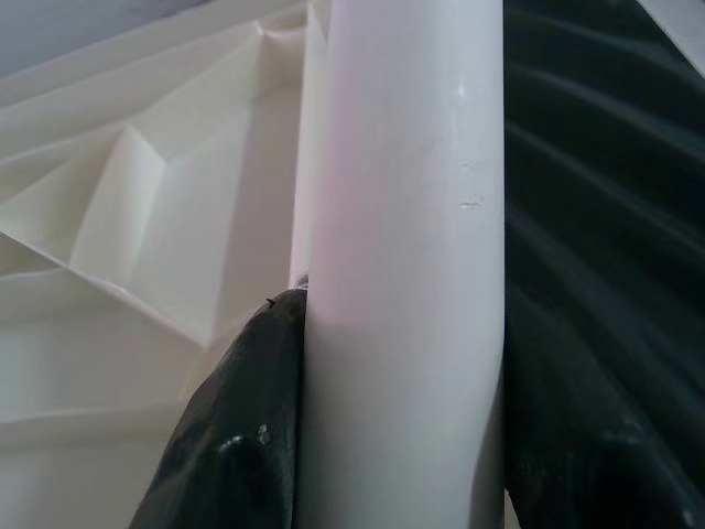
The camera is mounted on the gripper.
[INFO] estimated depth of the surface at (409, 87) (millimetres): 72
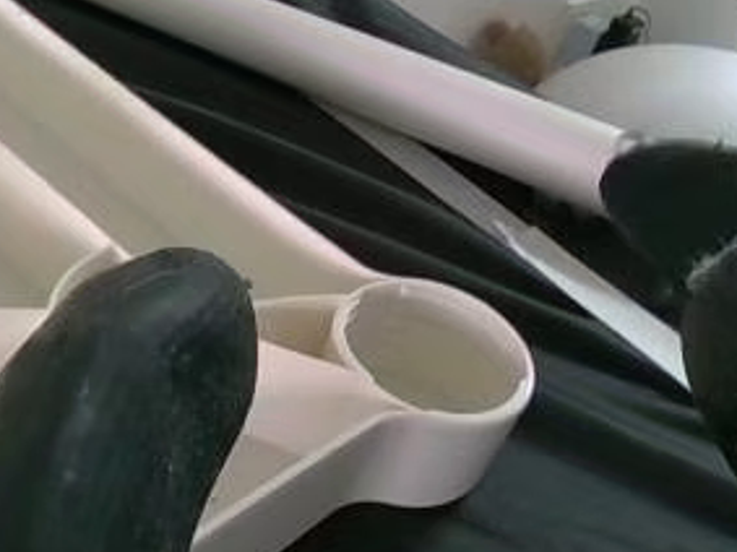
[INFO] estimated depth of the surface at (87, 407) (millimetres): 68
